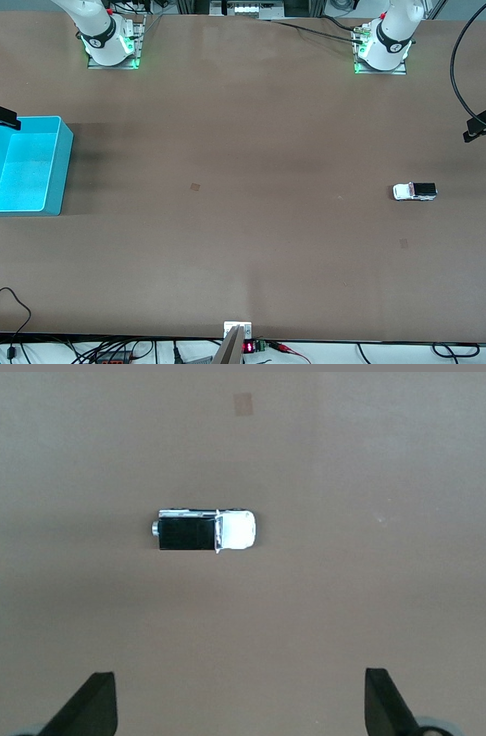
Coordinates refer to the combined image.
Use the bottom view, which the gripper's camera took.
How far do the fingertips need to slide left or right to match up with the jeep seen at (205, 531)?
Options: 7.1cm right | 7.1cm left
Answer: 7.1cm left
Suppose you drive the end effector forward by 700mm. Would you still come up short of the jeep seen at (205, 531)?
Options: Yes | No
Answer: No
